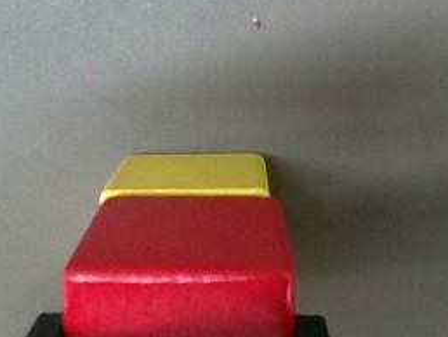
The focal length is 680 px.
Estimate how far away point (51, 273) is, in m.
0.236
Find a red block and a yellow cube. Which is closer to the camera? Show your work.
Red block: pixel (179, 332), depth ≈ 14.2 cm
Yellow cube: pixel (184, 176), depth ≈ 20.6 cm
Comparison: 14.2 < 20.6
Answer: red block
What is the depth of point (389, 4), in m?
0.221
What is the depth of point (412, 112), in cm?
22.6
